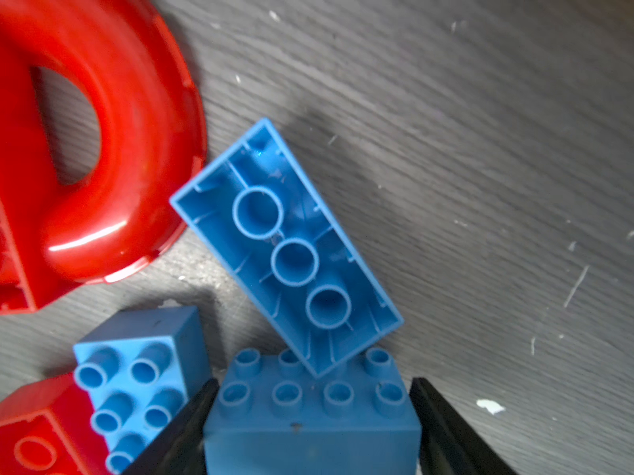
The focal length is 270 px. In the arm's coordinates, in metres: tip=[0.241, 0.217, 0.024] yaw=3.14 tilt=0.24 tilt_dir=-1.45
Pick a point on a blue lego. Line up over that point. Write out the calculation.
Blue lego: pixel (251, 205)
Where the gripper would land: (316, 391)
Gap right in the picture ≈ -0.018 m
Gap up in the picture ≈ 0.062 m
Picture right, in the arm's axes = (cos(yaw), sin(yaw)) = (cos(3.14), sin(3.14)) = (-1.000, 0.002)
Picture up, in the arm's axes = (-sin(yaw), cos(yaw)) = (-0.002, -1.000)
Move = gap right × picture right + gap up × picture up = -0.018 × (-1.000, 0.002) + 0.062 × (-0.002, -1.000) = (0.018, -0.062) m
New position = tip + move = (0.241, 0.217) + (0.018, -0.062) = (0.259, 0.155) m
Length of the move = √(0.018² + (-0.062)²) = 0.065 m
Lined up before moving (within 0.02 m)? 0.065 ≥ 0.02, so no
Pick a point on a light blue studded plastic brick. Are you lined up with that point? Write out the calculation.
Light blue studded plastic brick: pixel (143, 368)
Where the gripper would land: (316, 391)
Gap right in the picture ≈ -0.054 m
Gap up in the picture ≈ 0.015 m
Picture right, in the arm's axes = (cos(yaw), sin(yaw)) = (cos(3.14), sin(3.14)) = (-1.000, 0.002)
Picture up, in the arm's axes = (-sin(yaw), cos(yaw)) = (-0.002, -1.000)
Move = gap right × picture right + gap up × picture up = -0.054 × (-1.000, 0.002) + 0.015 × (-0.002, -1.000) = (0.054, -0.015) m
New position = tip + move = (0.241, 0.217) + (0.054, -0.015) = (0.295, 0.202) m
Length of the move = √(0.054² + (-0.015)²) = 0.056 m
Lined up (within 0.02 m)? 0.056 ≥ 0.02, so no
